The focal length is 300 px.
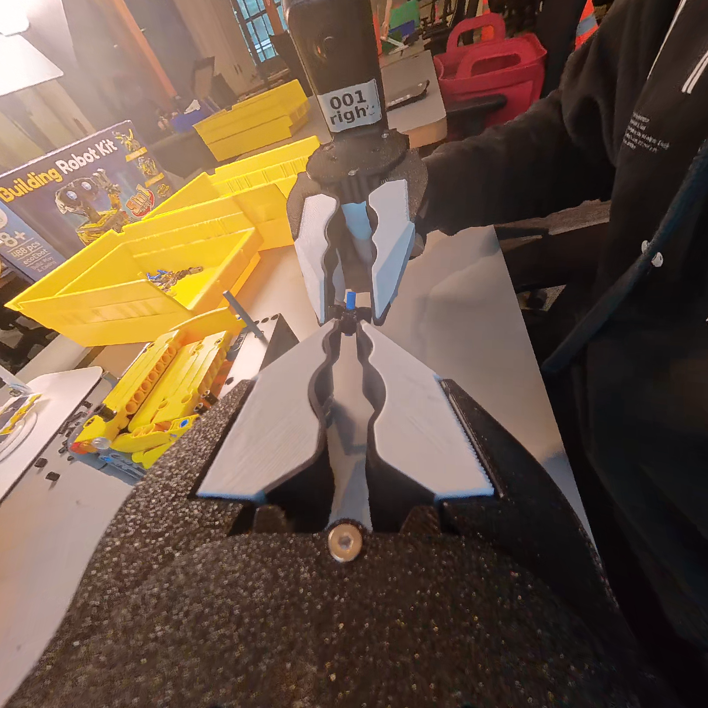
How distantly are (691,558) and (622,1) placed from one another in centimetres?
35.3

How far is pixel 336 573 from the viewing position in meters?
0.048

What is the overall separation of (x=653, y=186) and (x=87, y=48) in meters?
0.825

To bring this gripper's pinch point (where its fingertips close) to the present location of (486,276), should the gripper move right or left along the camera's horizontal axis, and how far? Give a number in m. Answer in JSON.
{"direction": "right", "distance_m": 0.140}

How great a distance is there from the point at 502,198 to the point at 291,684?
36.3cm

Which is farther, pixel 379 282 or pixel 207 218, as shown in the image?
pixel 207 218

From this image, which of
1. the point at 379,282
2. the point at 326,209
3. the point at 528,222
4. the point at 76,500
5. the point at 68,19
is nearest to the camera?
the point at 379,282

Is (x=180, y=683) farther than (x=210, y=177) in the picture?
No

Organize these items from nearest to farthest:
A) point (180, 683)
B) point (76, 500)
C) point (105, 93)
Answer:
point (180, 683), point (76, 500), point (105, 93)

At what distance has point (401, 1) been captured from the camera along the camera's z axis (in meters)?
3.766

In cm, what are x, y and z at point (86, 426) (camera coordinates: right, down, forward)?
(-14.8, 4.0, 16.4)

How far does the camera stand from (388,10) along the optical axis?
2.460m

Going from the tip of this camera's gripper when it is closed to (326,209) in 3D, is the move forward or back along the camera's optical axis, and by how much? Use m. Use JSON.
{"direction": "forward", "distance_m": 0.040}

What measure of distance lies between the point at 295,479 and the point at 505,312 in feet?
0.875

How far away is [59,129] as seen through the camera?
515 mm

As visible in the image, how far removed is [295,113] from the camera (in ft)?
2.797

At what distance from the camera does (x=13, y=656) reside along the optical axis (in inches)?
7.98

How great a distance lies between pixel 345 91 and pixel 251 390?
208mm

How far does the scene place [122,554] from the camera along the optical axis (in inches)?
2.11

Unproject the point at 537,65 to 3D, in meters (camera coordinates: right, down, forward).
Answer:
(0.434, -0.684, 0.704)

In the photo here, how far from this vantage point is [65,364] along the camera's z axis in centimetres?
46.9

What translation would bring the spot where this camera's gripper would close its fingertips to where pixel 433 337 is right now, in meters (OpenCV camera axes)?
(0.075, -0.002, 0.129)

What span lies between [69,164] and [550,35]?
111.5cm

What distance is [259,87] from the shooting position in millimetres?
3665

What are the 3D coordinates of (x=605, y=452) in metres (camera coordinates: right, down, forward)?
(0.141, 0.055, 0.167)

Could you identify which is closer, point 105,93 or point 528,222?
point 105,93

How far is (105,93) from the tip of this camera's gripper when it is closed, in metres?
0.762
